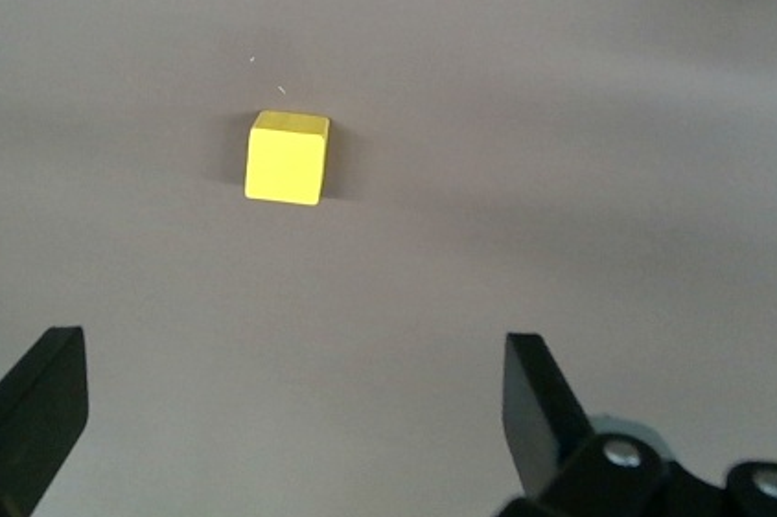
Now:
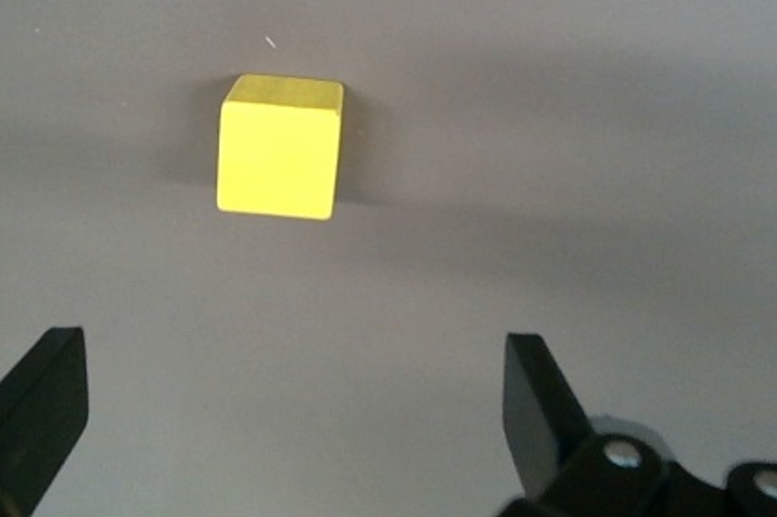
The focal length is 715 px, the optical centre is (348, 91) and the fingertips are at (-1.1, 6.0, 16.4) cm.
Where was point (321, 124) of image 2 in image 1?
[315, 144]
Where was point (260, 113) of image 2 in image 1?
[276, 135]
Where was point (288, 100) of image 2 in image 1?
[294, 128]
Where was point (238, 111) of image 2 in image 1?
[262, 134]
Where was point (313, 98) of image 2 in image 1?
[310, 127]
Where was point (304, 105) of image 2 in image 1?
[306, 132]
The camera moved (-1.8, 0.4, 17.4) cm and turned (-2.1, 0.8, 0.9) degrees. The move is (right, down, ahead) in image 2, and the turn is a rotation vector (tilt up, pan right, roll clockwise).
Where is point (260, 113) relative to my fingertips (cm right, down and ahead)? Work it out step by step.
Match in image 1: (276, 135)
Lens distortion: small
Corrected for the turn = (276, 135) rotated by (2.1, -0.8, -0.9) degrees = (267, 110)
Shift in x = 267 − 260 = 7 px, too small to triangulate
Depth by eye ≈ 29.3 cm
Right of the camera = (x − centre x) × depth / focal length = (260 − 348) × 29.3 / 715 = -3.6 cm
Down from the camera = (y − centre y) × depth / focal length = (113 − 91) × 29.3 / 715 = 0.9 cm
From the fingertips = (right, down, depth) − fingertips = (-3.6, 0.9, 29.3) − (-1.1, 6.0, 16.4) = (-2.5, -5.1, 12.9) cm
Between the fingers? no
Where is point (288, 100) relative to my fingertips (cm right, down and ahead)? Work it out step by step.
Match in image 1: (294, 128)
Lens distortion: small
Corrected for the turn = (294, 128) rotated by (2.1, -0.8, -0.9) degrees = (284, 103)
Shift in x = 284 − 288 = -4 px, too small to triangulate
Depth by eye ≈ 30.4 cm
Right of the camera = (x − centre x) × depth / focal length = (288 − 348) × 30.4 / 715 = -2.6 cm
Down from the camera = (y − centre y) × depth / focal length = (100 − 91) × 30.4 / 715 = 0.4 cm
From the fingertips = (right, down, depth) − fingertips = (-2.6, 0.4, 30.4) − (-1.1, 6.0, 16.4) = (-1.5, -5.6, 14.0) cm
Between the fingers? no
